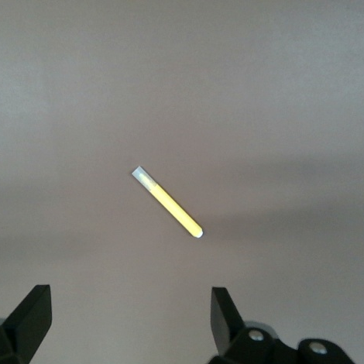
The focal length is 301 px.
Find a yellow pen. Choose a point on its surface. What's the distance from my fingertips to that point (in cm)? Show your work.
Where the fingertips would meet: at (133, 296), depth ≈ 16.4 cm
Yellow pen: at (167, 203), depth ≈ 41.7 cm
Forward = object depth - fingertip depth = 41.7 - 16.4 = 25.3 cm
Right of the fingertips ≈ 3.0 cm
Down from the fingertips ≈ -3.6 cm
Total distance = sqrt(forward^2 + right^2 + down^2) = sqrt(25.3^2 + 3.0^2 + (-3.6)^2) = 25.7 cm
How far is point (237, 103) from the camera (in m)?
0.393
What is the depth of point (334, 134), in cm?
39.9
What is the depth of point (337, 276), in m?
0.446
